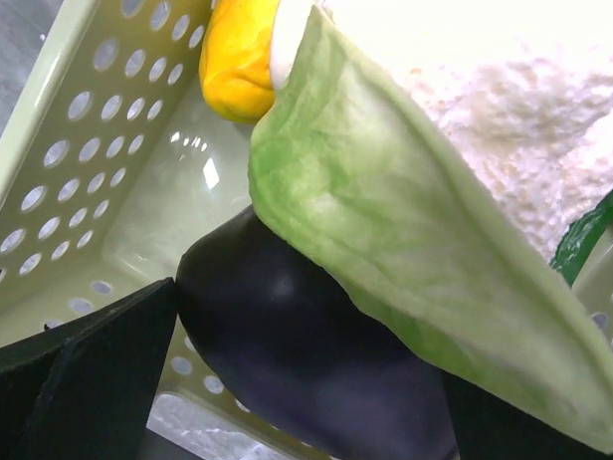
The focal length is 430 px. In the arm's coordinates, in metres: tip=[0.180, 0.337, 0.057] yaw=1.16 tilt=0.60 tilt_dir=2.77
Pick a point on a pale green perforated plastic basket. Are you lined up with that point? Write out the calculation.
Pale green perforated plastic basket: pixel (37, 199)
Where the gripper would land if lowered straight down: (300, 291)
Error right in the picture ≈ -0.069 m
Error up in the picture ≈ 0.036 m
Picture right, in the arm's axes = (cos(yaw), sin(yaw)) = (cos(1.16), sin(1.16)) = (0.399, 0.917)
Picture up, in the arm's axes = (-sin(yaw), cos(yaw)) = (-0.917, 0.399)
Move = error right × picture right + error up × picture up = -0.069 × (0.399, 0.917) + 0.036 × (-0.917, 0.399) = (-0.061, -0.049) m
Target = tip + move = (0.180, 0.337) + (-0.061, -0.049) = (0.119, 0.288) m
Distance to move = √((-0.061)² + (-0.049)²) = 0.078 m
Lined up (within 0.02 m)? 0.078 ≥ 0.02, so no
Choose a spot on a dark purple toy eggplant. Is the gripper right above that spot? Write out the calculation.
Dark purple toy eggplant: pixel (286, 329)
Where the gripper would land if lowered straight down: (300, 291)
Error right in the picture ≈ -0.001 m
Error up in the picture ≈ 0.004 m
Picture right, in the arm's axes = (cos(yaw), sin(yaw)) = (cos(1.16), sin(1.16)) = (0.399, 0.917)
Picture up, in the arm's axes = (-sin(yaw), cos(yaw)) = (-0.917, 0.399)
Move = error right × picture right + error up × picture up = -0.001 × (0.399, 0.917) + 0.004 × (-0.917, 0.399) = (-0.004, 0.001) m
Target = tip + move = (0.180, 0.337) + (-0.004, 0.001) = (0.176, 0.338) m
Distance to move = √((-0.004)² + 0.001²) = 0.004 m
Lined up (within 0.02 m)? 0.004 < 0.02, so yes
